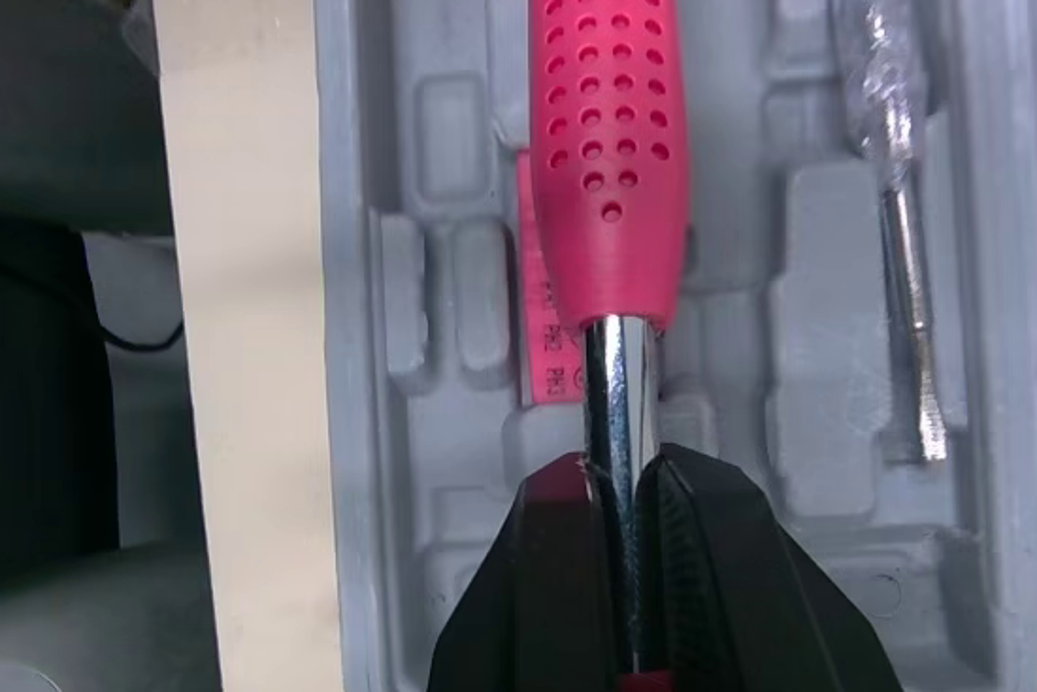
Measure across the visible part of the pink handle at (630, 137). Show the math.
True size ≈ 2.2 cm
Edge pixels: (531, 140), (684, 136)
Size in pixels = sqrt((684 - 531)^2 + (140 - 136)^2) = 153 px
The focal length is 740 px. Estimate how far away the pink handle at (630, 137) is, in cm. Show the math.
Depth = focal length * true size / size in pixels = 740 * 2.2 / 153 = 10.6 cm
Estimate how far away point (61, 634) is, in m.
0.240
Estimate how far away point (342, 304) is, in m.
0.135
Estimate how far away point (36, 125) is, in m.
0.263
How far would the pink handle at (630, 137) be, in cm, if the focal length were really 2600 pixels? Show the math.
Depth = focal length * true size / size in pixels = 2600 * 2.2 / 153 = 37.4 cm
